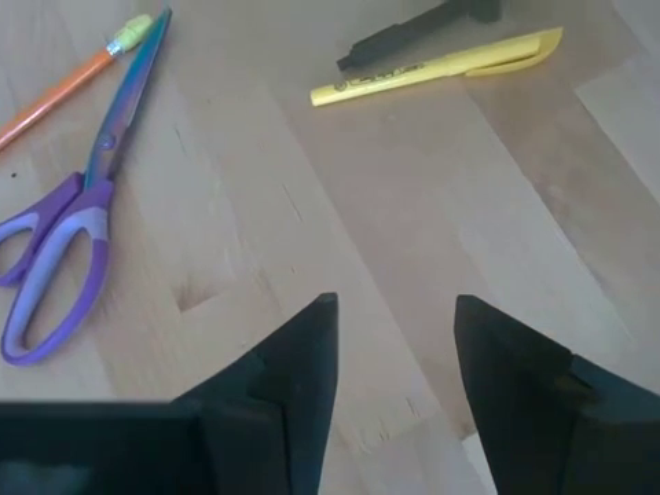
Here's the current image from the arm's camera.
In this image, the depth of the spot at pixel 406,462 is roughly 0.198 metres.
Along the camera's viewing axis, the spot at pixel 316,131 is 0.244 metres out.
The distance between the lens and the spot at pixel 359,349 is 0.213 metres.
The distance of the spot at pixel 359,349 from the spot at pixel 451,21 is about 0.189 metres.
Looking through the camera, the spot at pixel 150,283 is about 0.236 metres away.
